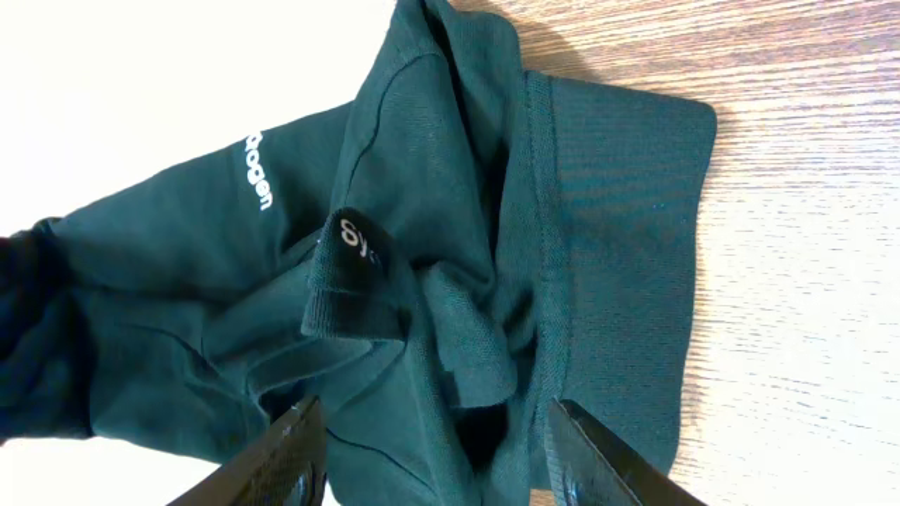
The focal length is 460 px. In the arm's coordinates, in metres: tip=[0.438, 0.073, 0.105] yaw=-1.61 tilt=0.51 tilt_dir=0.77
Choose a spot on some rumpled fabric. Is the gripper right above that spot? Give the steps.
Rumpled fabric: pixel (605, 211)
Going straight down, the gripper lands at: (535, 321)
Error right in the image: about 0.024 m
Error up in the image: about 0.044 m
Image right, in the arm's axes = (cos(yaw), sin(yaw)) = (cos(-1.61), sin(-1.61)) = (-0.039, -0.999)
Image up, in the arm's axes = (-sin(yaw), cos(yaw)) = (0.999, -0.039)
Move = error right * image right + error up * image up = 0.024 * (-0.039, -0.999) + 0.044 * (0.999, -0.039) = (0.043, -0.026) m
Target = tip + move = (0.438, 0.073) + (0.043, -0.026) = (0.481, 0.047) m
Length of the move = sqrt(0.043^2 + (-0.026)^2) = 0.050 m
Lined up (within 0.02 m)? 0.050 >= 0.02, so no
